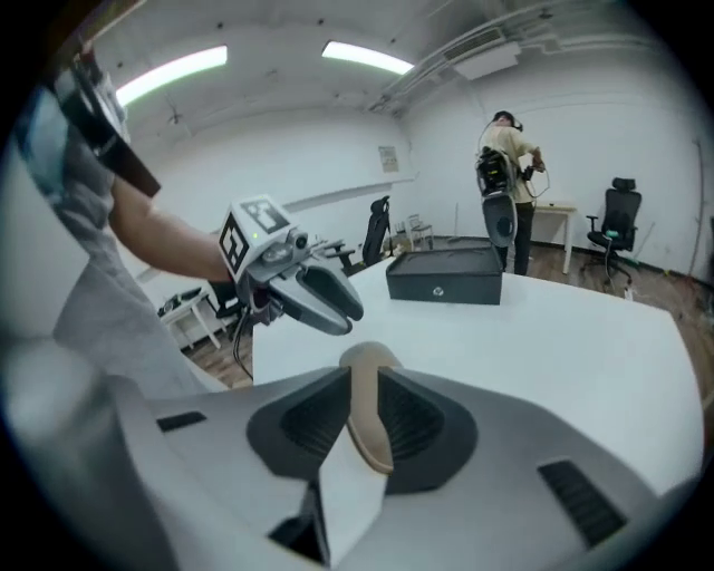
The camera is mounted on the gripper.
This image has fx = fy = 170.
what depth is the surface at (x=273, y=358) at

Roughly 12.4 in.

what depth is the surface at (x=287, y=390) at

Roughly 2.5 in.

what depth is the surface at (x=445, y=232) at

Roughly 128.6 in.

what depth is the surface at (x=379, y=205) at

Roughly 58.4 in.

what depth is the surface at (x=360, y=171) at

Roughly 106.0 in.

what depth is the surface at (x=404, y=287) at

Roughly 14.7 in.

